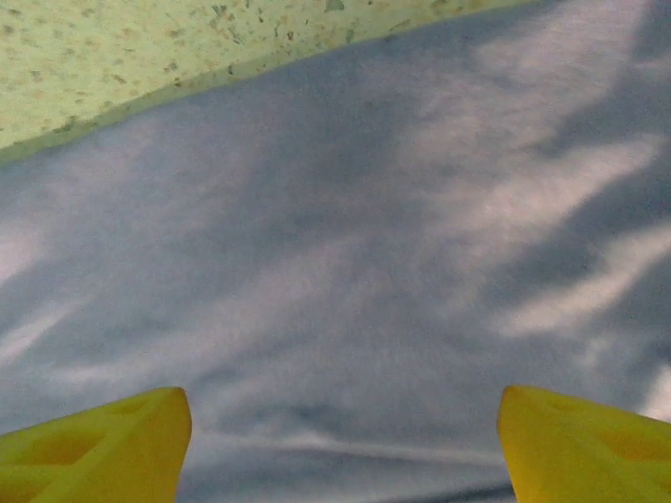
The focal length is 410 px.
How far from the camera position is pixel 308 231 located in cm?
13.1

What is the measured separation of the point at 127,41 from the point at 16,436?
121 mm

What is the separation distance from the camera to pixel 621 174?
0.107 meters

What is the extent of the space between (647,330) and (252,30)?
14.3cm

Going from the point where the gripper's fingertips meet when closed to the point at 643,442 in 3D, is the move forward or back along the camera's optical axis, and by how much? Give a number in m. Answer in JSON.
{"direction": "back", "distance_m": 0.024}

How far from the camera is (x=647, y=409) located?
4.56 inches

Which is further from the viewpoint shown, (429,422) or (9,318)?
(9,318)

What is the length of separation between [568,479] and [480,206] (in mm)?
71

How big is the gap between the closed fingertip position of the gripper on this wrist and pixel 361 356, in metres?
0.042

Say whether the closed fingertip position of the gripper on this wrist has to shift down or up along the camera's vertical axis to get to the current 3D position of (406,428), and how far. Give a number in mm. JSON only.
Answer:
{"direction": "down", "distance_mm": 22}

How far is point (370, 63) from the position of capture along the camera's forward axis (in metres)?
0.117

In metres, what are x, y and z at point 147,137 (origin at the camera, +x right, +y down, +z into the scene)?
(-0.064, -0.040, 0.138)

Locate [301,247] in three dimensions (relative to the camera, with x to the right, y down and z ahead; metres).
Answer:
(-0.011, -0.003, 0.132)

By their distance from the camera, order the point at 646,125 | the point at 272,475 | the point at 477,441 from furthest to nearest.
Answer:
the point at 272,475 → the point at 477,441 → the point at 646,125

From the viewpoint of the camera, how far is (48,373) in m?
0.169

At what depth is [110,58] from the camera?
0.136m

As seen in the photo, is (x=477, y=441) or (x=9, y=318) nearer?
(x=477, y=441)

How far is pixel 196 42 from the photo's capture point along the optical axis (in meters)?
0.128

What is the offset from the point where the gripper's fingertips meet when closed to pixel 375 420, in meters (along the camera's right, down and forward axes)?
(0.012, 0.021, 0.044)

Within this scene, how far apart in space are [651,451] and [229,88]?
135 millimetres

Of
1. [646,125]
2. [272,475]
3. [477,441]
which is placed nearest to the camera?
[646,125]

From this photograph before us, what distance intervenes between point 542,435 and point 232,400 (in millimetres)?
109

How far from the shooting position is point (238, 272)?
0.139 metres

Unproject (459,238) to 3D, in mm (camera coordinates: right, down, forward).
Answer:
(36, -5, 120)

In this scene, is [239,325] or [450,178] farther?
[239,325]

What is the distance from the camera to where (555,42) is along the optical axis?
0.344ft

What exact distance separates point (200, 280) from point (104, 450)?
83 millimetres
